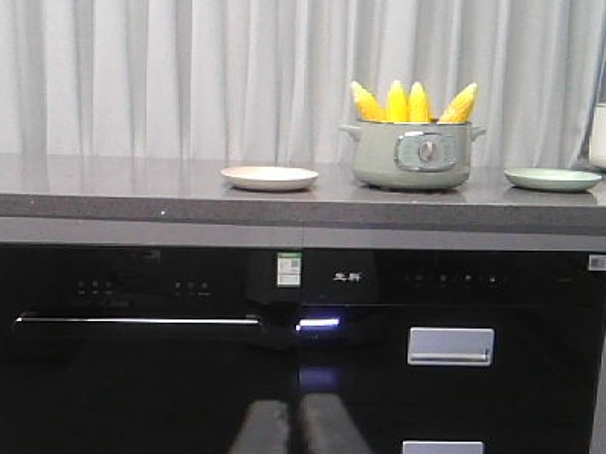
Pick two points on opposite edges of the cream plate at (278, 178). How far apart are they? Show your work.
True size ≈ 18.3 cm
Edges: (223, 178), (318, 178)
Size in pixels = 318 - 223 = 95 px
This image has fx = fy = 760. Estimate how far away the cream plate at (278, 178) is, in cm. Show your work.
Depth = focal length × true size / size in pixels = 760 × 18.3 / 95 = 146.4 cm
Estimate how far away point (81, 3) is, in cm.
187.2
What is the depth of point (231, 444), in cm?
146.6
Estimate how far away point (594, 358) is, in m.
1.471
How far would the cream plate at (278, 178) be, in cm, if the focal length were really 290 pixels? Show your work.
Depth = focal length × true size / size in pixels = 290 × 18.3 / 95 = 55.9 cm
